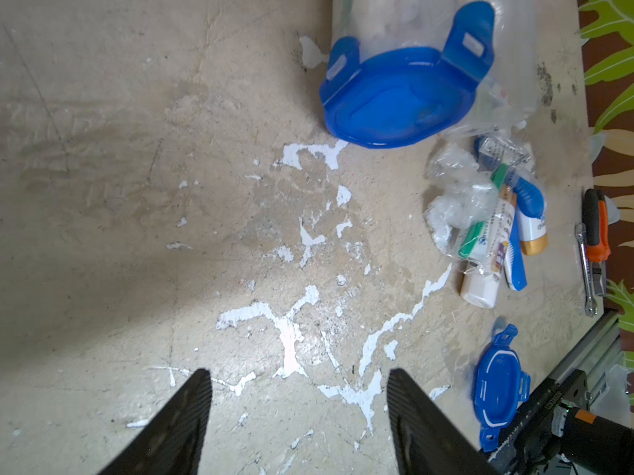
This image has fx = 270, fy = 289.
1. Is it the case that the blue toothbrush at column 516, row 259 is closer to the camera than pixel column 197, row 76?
no
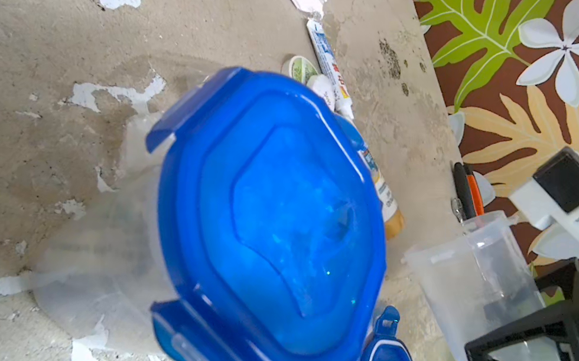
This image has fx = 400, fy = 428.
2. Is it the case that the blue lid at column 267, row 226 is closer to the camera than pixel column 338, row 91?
yes
